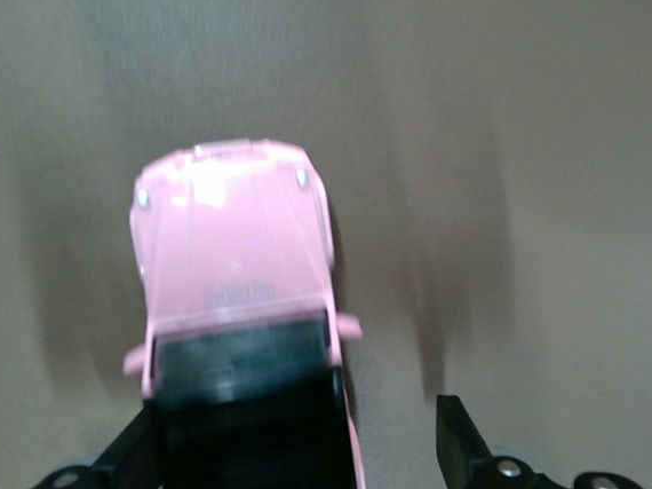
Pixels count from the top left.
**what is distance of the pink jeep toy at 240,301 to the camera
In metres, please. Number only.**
0.131

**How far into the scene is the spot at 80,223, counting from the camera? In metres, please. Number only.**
0.132

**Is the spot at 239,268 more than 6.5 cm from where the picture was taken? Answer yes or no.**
Yes

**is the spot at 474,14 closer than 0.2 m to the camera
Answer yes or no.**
Yes

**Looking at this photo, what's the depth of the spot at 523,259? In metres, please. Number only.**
0.150

